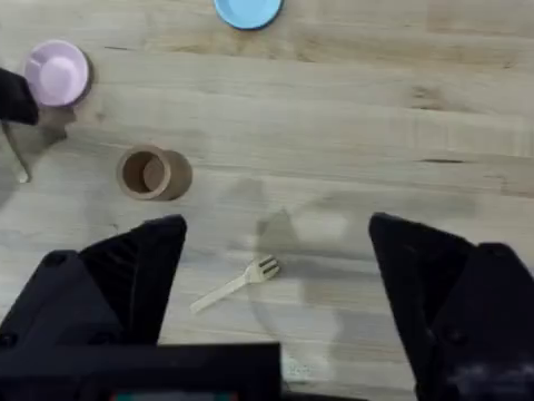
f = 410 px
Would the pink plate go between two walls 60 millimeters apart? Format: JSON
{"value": false}
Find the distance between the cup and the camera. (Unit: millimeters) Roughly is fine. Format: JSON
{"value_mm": 459}
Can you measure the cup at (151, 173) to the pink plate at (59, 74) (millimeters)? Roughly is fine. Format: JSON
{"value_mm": 169}
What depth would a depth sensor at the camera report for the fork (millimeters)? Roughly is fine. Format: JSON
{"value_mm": 467}
